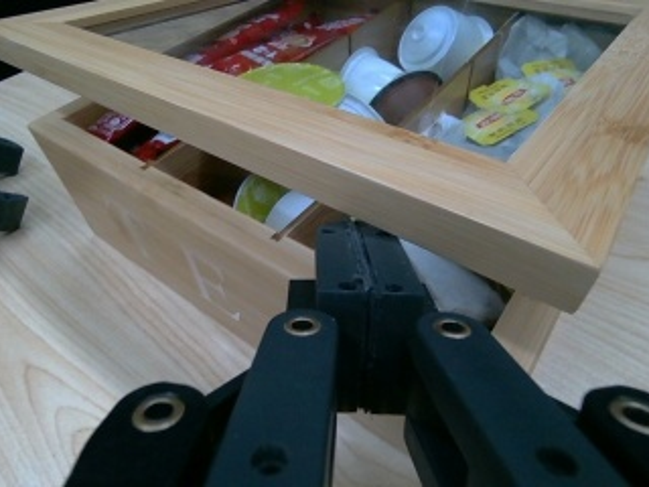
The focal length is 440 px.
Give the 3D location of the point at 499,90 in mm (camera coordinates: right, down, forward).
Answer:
(89, -78, 224)

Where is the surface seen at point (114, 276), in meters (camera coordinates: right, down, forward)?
(-0.112, 0.018, 0.232)

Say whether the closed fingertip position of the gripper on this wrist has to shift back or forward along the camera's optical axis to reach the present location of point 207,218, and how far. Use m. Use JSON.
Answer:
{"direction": "forward", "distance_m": 0.037}

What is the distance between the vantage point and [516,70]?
23.6 cm

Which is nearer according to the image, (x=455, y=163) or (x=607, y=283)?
(x=455, y=163)

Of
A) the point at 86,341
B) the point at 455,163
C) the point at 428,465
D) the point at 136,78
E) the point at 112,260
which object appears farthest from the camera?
the point at 112,260

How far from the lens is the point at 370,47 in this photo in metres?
0.26

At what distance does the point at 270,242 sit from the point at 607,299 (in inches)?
6.39

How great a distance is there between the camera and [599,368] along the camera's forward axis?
0.595 feet

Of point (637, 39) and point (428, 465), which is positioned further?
point (637, 39)

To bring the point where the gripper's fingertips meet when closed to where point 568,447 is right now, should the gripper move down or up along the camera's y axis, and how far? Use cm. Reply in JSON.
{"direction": "down", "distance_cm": 1.6}

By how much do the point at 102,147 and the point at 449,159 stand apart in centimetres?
15.0

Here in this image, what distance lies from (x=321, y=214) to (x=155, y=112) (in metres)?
0.06

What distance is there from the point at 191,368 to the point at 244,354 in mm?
24

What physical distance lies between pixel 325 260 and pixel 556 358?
0.14 m

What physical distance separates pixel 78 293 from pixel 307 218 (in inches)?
6.06

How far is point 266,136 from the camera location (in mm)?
102

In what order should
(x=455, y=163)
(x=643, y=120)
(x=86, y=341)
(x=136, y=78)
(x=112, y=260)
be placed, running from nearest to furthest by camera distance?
1. (x=455, y=163)
2. (x=643, y=120)
3. (x=136, y=78)
4. (x=86, y=341)
5. (x=112, y=260)

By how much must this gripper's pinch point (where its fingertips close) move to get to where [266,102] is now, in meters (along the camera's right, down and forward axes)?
(-0.023, -0.047, 0.013)

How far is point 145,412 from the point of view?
0.06 meters

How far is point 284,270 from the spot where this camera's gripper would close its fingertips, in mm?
23

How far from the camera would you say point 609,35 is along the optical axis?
0.23 metres

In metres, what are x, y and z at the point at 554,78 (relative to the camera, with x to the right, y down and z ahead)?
(0.117, -0.084, 0.224)

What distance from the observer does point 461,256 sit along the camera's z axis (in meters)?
0.09

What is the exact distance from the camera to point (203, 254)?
6.43 inches

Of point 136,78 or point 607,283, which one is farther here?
point 607,283

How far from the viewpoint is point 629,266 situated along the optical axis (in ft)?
0.71
